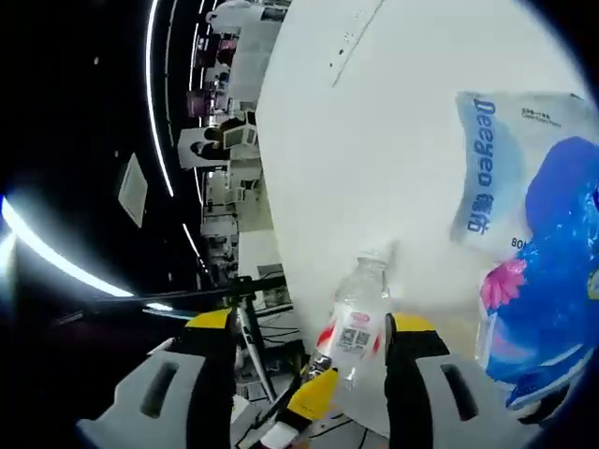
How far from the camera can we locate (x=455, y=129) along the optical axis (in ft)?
0.358

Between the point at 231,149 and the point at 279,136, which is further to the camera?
the point at 231,149

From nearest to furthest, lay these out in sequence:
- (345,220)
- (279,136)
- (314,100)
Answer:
(345,220), (314,100), (279,136)

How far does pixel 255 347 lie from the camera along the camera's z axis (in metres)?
0.376

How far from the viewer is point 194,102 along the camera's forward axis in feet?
7.602

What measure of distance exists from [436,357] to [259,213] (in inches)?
189.19

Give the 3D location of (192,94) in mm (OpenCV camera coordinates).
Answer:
(-1886, -2154, 2221)

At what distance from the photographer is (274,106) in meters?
0.532

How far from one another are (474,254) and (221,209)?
5784 mm

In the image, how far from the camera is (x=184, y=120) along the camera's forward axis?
3.934m

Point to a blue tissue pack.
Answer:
(533, 262)

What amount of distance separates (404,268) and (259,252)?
188.5 cm

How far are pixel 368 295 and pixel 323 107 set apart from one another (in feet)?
0.947

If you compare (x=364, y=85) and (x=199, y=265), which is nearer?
(x=364, y=85)

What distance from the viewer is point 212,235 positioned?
16.690 ft

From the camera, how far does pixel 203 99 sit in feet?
7.771

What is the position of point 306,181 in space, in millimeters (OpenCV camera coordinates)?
(-5, -89, 372)

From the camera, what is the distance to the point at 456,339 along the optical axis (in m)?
0.116
